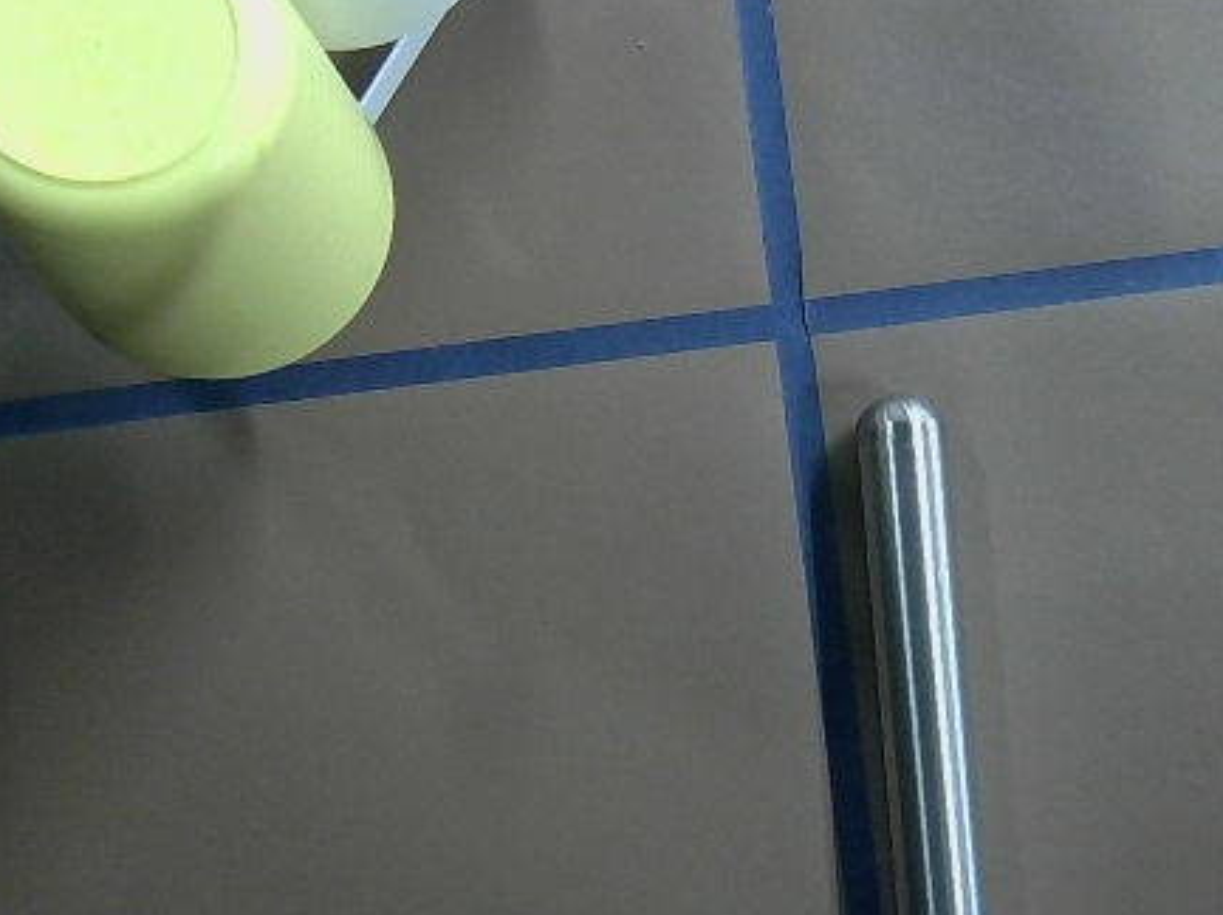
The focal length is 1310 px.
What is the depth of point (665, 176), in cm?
35.5
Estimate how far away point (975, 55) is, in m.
0.35
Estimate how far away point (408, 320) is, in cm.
35.6
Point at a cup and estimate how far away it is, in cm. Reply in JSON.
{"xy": [122, 86], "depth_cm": 20.0}
